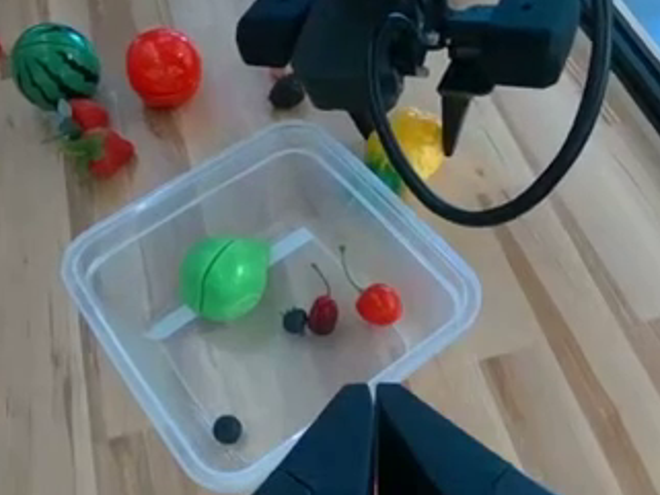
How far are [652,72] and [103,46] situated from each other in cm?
42.2

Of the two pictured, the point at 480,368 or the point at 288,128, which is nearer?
the point at 480,368

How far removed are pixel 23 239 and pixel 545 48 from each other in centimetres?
34.1

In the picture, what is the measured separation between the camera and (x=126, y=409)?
0.372 metres

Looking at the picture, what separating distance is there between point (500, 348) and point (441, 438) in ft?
1.050

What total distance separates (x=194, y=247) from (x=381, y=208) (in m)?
0.116

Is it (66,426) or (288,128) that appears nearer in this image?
(66,426)

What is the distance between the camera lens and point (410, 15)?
0.339 metres

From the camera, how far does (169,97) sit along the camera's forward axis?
48.9 centimetres

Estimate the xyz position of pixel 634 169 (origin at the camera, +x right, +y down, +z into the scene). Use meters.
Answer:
(0.205, -0.052, 0.461)

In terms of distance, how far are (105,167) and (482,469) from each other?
432 mm

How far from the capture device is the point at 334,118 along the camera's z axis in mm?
494

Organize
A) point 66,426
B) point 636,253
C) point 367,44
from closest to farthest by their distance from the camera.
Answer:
point 367,44, point 66,426, point 636,253

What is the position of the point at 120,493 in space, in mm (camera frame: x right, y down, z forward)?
(-113, 132, 345)

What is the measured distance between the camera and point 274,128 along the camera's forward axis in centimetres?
40.6

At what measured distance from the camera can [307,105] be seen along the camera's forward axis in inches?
19.79

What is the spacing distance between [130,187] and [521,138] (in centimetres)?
27.5

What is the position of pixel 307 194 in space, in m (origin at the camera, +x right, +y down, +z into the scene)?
(-0.016, -0.035, 0.454)

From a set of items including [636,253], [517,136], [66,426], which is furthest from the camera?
[517,136]

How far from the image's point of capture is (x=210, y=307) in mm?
377

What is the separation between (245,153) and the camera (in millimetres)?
400

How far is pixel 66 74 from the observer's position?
46.7 cm
